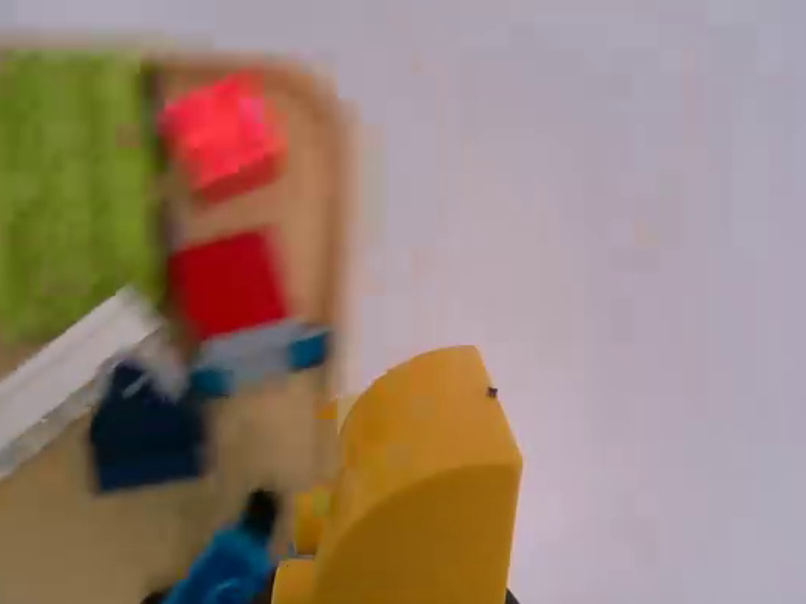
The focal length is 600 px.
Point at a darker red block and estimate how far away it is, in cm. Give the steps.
Position in the image: (227, 288)
Opposite edges: (174, 297), (278, 272)
Size in pixels = sqrt((278 - 174)**2 + (297 - 272)**2) = 107 px
True size ~ 3.3 cm
Depth = focal length * true size / size in pixels = 600 * 3.3 / 107 = 18.5 cm
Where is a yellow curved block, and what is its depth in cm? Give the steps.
Position in the image: (401, 601)
Opposite edges: (321, 535), (507, 560)
Size in pixels = sqrt((507 - 321)**2 + (560 - 535)**2) = 188 px
True size ~ 2.1 cm
Depth = focal length * true size / size in pixels = 600 * 2.1 / 188 = 6.7 cm
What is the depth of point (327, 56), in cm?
22.9
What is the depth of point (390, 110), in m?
0.23
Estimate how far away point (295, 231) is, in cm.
21.8
